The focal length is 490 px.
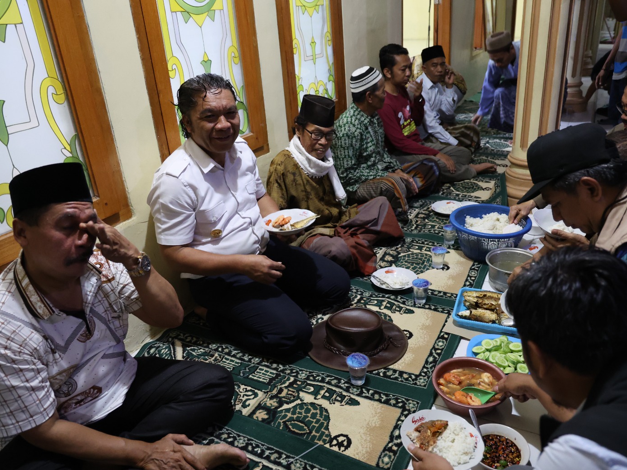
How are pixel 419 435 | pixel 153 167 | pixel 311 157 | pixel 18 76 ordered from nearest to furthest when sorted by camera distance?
pixel 419 435 → pixel 18 76 → pixel 153 167 → pixel 311 157

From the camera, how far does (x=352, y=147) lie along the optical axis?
427 centimetres

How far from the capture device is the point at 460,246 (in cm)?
389

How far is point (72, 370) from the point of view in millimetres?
1954

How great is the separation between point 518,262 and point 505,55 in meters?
4.42

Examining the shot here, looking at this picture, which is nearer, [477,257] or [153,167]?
[153,167]

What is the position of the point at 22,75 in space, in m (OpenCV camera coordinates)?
(-1.38, -0.76, 2.37)

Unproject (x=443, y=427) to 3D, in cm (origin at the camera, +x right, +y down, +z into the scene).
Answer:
(53, 78, 195)

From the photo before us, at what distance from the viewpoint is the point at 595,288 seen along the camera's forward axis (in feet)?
3.55

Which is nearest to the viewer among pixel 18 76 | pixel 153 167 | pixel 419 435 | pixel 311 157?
pixel 419 435

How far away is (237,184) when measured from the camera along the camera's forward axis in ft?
9.92

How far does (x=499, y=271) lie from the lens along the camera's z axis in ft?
10.3

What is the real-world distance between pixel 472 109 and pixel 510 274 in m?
6.38

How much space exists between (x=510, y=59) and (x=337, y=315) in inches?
215

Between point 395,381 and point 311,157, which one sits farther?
point 311,157

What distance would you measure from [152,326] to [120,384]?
1059 millimetres

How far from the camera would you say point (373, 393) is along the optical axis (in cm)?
251

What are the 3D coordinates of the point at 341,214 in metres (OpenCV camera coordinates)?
(0.23, -0.17, 4.08)

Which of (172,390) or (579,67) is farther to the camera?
(579,67)

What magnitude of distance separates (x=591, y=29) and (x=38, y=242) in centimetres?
540

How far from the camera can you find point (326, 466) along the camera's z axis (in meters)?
2.11

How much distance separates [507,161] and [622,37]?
2048 millimetres

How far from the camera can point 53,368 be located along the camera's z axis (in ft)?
6.13
